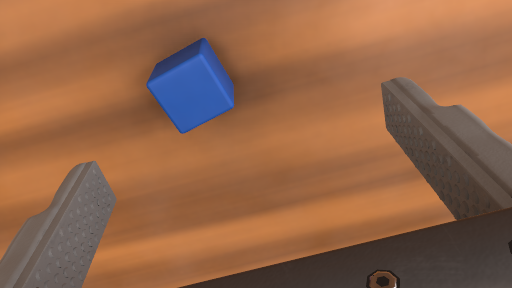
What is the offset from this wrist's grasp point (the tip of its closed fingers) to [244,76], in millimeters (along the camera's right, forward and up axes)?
(0, 55, 35)

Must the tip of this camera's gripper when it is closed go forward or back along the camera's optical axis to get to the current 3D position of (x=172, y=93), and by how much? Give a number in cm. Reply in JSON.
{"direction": "forward", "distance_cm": 2.6}

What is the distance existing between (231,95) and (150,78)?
3.8 centimetres

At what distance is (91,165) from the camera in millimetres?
148

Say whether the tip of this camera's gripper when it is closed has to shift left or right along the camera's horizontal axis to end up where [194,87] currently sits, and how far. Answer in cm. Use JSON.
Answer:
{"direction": "left", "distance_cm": 2.2}

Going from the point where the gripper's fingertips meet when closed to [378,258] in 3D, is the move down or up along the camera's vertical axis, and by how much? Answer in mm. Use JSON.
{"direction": "down", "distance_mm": 18}

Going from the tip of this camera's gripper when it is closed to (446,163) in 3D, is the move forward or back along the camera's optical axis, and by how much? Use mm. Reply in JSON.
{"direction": "back", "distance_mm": 52}

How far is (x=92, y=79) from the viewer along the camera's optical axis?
0.668ft

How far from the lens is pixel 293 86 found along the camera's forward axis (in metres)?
0.212

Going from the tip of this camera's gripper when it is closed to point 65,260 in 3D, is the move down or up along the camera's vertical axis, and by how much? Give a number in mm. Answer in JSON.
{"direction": "down", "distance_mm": 35}

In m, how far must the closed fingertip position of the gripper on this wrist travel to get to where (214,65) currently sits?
0.050

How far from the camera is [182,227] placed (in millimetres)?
255

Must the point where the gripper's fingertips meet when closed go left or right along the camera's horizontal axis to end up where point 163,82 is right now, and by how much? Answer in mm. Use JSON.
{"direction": "left", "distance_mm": 35}

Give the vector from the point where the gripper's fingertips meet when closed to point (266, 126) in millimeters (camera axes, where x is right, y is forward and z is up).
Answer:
(12, 70, 10)

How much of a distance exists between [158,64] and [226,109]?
0.043 meters

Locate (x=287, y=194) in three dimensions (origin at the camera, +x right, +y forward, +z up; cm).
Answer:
(2.0, 24.7, -3.2)

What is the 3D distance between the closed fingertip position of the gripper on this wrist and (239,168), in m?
0.084

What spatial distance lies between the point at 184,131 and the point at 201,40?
0.045 meters

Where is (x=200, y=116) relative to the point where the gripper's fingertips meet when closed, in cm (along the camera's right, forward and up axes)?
(-2.0, 3.2, 1.3)

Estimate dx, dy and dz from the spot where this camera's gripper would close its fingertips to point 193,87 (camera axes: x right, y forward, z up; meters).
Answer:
(-0.022, 0.025, 0.025)
